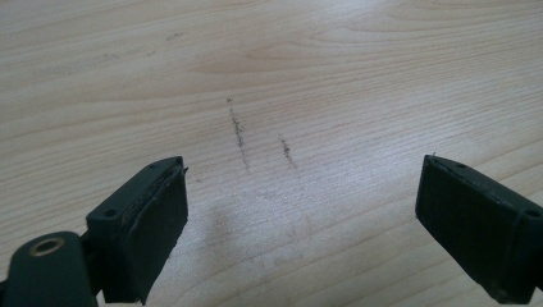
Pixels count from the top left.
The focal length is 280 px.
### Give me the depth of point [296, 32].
16.7 centimetres

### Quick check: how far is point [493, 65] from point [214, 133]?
16.2 centimetres

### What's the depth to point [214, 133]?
14.2 centimetres

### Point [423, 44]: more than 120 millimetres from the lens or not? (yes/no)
Yes

